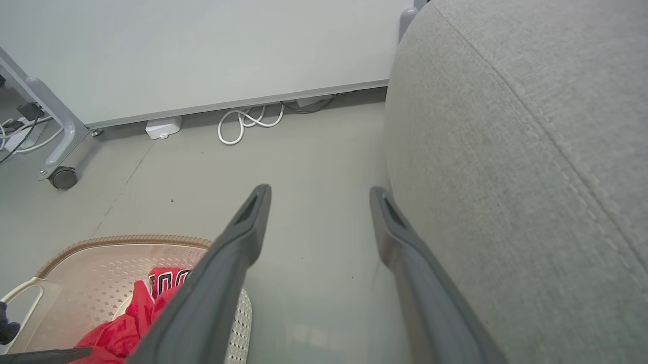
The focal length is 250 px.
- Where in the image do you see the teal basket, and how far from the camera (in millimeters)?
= Not in the image.
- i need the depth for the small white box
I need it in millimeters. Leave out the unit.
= 744
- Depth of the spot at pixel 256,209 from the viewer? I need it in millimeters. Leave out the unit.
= 89
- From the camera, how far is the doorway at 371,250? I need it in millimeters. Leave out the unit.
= Not in the image.
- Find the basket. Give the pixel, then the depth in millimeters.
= 126,238, 331 millimeters
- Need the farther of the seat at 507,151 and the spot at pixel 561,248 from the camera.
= seat at 507,151
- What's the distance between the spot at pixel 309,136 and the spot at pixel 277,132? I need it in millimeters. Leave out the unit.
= 99
